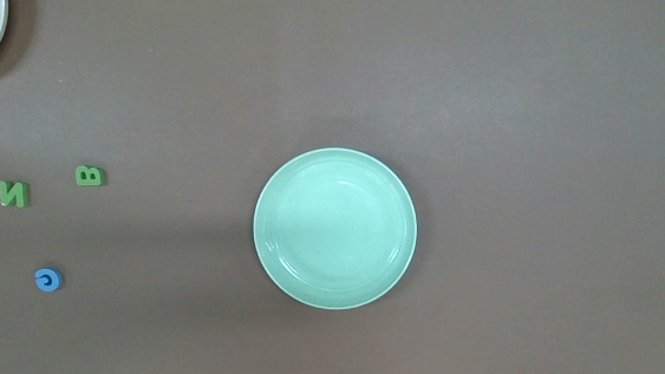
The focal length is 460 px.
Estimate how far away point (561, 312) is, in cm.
59.1
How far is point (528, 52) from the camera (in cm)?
53.1
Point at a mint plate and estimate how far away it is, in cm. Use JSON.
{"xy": [336, 229], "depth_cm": 57.4}
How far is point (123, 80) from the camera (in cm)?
55.0
